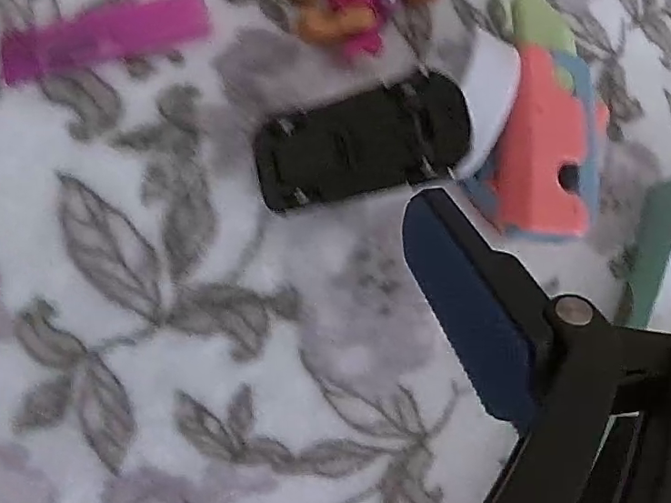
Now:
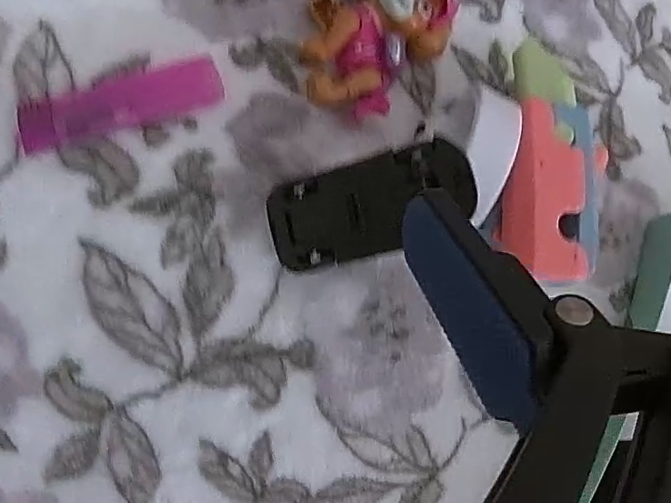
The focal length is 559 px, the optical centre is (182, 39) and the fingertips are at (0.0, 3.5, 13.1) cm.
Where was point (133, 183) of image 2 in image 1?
[115, 116]
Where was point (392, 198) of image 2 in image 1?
[382, 134]
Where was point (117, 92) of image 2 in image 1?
[103, 24]
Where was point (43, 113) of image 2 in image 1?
[26, 44]
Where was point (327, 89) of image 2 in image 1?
[318, 24]
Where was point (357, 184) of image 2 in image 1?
[346, 122]
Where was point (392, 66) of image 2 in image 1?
[385, 5]
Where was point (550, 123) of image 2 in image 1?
[549, 69]
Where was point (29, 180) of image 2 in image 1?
[10, 111]
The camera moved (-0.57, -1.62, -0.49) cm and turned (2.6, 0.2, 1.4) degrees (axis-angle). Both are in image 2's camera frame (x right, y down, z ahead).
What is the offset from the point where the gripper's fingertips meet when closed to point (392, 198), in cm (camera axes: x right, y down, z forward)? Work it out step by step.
Match in image 1: (382, 134)
Lens distortion: too large to triangulate
Depth ≈ 16.7 cm
Right of the camera ≈ 6.8 cm
Down from the camera ≈ 5.2 cm
From the fingertips = (right, down, depth) - fingertips = (6.8, 5.2, 16.7) - (0.0, 3.5, 13.1) = (6.8, 1.7, 3.6) cm
Between the fingers? no
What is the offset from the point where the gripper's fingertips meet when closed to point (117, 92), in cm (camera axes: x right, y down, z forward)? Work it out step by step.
Match in image 1: (103, 24)
Lens distortion: small
Without the rotation = (103, 24) rotated by (-2.6, -0.2, -1.4) degrees = (101, 51)
Parallax in y = 51 - 92 = -41 px
Pixels from centre = 51 - 39 = 12 px
Depth = (focal length · move down - pixels from centre · move ahead) / parallax = (559 · (-1.62) - 12 · (-0.49)) / (-41) = (-905.58 - (-5.88)) / (-41) = -899.7 / (-41) = 21.9 cm
Right of the camera = (x - centre x) · depth / focal length = (117 - 182) · 21.9 / 559 = -2.5 cm
Down from the camera = (y - centre y) · depth / focal length = (92 - 39) · 21.9 / 559 = 2.1 cm
From the fingertips = (right, down, depth) - fingertips = (-2.5, 2.1, 21.9) - (0.0, 3.5, 13.1) = (-2.5, -1.4, 8.8) cm
Between the fingers? no
